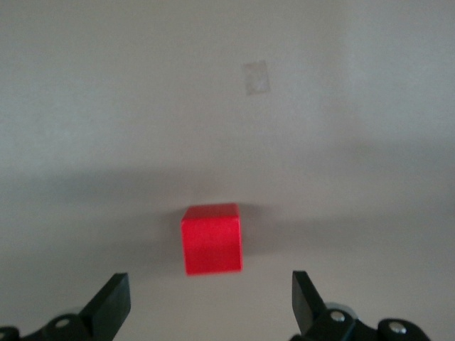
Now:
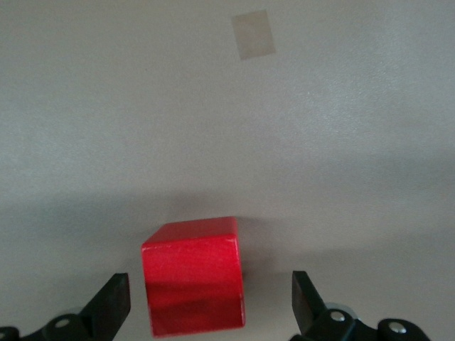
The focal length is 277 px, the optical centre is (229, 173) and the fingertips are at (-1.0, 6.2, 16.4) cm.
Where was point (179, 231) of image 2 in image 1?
[202, 212]
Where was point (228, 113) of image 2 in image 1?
[235, 131]
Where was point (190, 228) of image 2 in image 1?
[209, 210]
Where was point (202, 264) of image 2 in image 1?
[217, 233]
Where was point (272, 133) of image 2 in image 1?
[266, 147]
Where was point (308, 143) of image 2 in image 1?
[290, 155]
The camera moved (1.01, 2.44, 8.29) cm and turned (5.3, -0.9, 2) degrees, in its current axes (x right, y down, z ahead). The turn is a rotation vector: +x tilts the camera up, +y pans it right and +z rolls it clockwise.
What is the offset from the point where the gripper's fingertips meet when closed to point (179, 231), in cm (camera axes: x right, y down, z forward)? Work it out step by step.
In image 1: (202, 212)
Lens distortion: small
With the camera's turn undone = (202, 212) rotated by (-5.3, 0.9, -2) degrees = (208, 239)
Parallax in x = 208 - 179 = 29 px
Pixels from centre = 208 - 229 = -21 px
Depth = (focal length * move right - pixels from centre * move ahead) / parallax = (277 * 1.01 - (-21) * 8.29) / 29 = (279.77 - (-174.09)) / 29 = 453.86 / 29 = 15.7 cm
Right of the camera = (x - centre x) * depth / focal length = (179 - 229) * 15.7 / 277 = -2.8 cm
Down from the camera = (y - centre y) * depth / focal length = (231 - 173) * 15.7 / 277 = 3.3 cm
Offset = (right, down, depth) - fingertips = (-2.8, 3.3, 15.7) - (-1.0, 6.2, 16.4) = (-1.8, -2.9, -0.7) cm
Between the fingers? no
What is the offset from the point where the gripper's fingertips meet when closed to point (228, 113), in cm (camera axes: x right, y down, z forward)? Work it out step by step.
In image 1: (235, 131)
Lens distortion: small
With the camera's turn undone = (235, 131) rotated by (-5.3, 0.9, -2) degrees = (238, 157)
Parallax in y = 157 - 113 = 44 px
Pixels from centre = 157 - 173 = -16 px
Depth = (focal length * move down - pixels from centre * move ahead) / parallax = (277 * 2.44 - (-16) * 8.29) / 44 = (675.88 - (-132.64)) / 44 = 808.52 / 44 = 18.4 cm
Right of the camera = (x - centre x) * depth / focal length = (228 - 229) * 18.4 / 277 = -0.1 cm
Down from the camera = (y - centre y) * depth / focal length = (113 - 173) * 18.4 / 277 = -4.0 cm
Offset = (right, down, depth) - fingertips = (-0.1, -4.0, 18.4) - (-1.0, 6.2, 16.4) = (0.9, -10.2, 2.0) cm
Between the fingers? no
